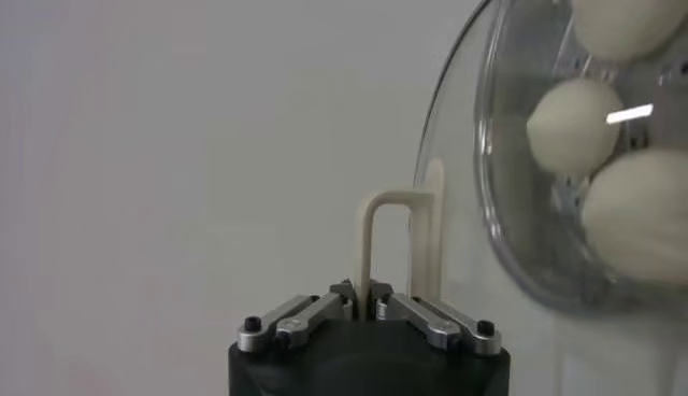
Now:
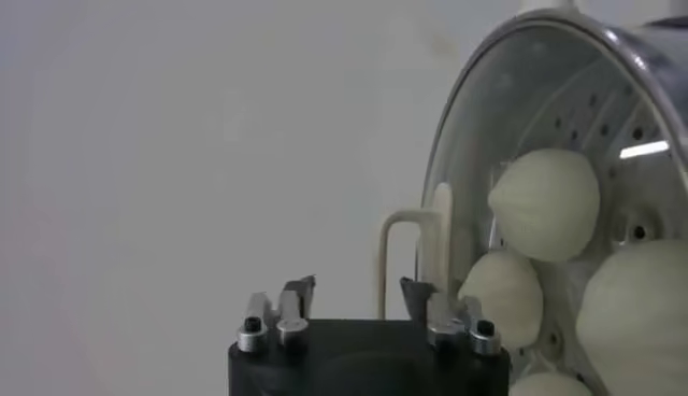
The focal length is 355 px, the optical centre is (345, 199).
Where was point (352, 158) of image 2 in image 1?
[389, 62]
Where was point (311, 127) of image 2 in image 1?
[347, 31]
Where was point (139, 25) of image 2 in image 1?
out of view
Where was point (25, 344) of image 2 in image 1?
[74, 250]
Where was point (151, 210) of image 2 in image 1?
[188, 118]
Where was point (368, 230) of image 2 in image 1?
[407, 134]
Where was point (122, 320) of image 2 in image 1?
[164, 225]
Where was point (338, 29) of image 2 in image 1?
out of view
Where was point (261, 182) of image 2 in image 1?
[298, 87]
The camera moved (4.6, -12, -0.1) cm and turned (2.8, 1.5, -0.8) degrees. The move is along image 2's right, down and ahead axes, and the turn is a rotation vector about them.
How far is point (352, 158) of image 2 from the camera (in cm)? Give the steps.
Same point in image 1: (389, 62)
Lens distortion: small
Corrected for the turn = (389, 62) rotated by (-2.8, -1.5, 0.8) degrees = (381, 82)
Shift in y = 82 − 158 = -76 px
Pixels from centre = 82 − 199 = -117 px
Depth = (focal length × move down − pixels from centre × move ahead) ÷ shift = (355 × (-12) − (-117) × (-0.1)) ÷ (-76) = (-4260 − 11.7) ÷ (-76) = -4271.7 ÷ (-76) = 56.2 cm
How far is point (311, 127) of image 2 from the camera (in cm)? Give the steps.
Same point in image 1: (347, 31)
Lens distortion: small
Corrected for the turn = (347, 31) rotated by (-2.8, -1.5, 0.8) degrees = (340, 52)
Shift in y = 52 − 127 = -75 px
Pixels from centre = 52 − 199 = -147 px
Depth = (focal length × move down − pixels from centre × move ahead) ÷ shift = (355 × (-12) − (-147) × (-0.1)) ÷ (-75) = (-4260 − 14.7) ÷ (-75) = -4274.7 ÷ (-75) = 57.0 cm
